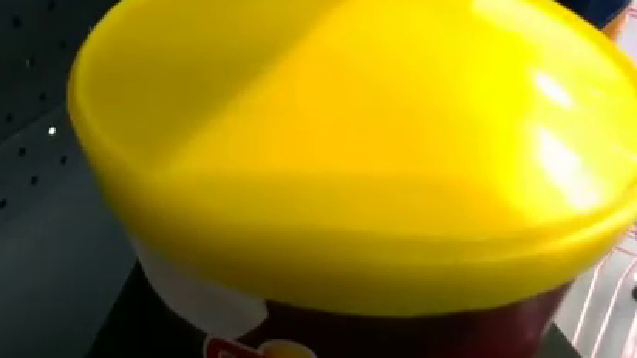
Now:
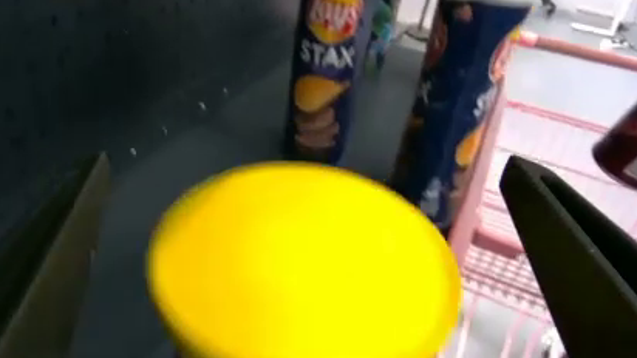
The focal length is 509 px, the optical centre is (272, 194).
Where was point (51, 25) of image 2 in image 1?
out of view
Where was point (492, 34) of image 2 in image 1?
out of view
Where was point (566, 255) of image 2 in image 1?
on the gripper
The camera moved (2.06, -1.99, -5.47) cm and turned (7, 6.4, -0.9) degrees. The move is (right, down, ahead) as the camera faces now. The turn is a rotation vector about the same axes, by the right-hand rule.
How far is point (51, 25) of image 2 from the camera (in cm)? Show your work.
Same point in image 1: out of view, so can't triangulate
Depth by eye: about 36.3 cm
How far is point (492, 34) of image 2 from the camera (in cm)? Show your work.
Same point in image 1: out of view, so can't triangulate
Depth by eye: about 36.4 cm
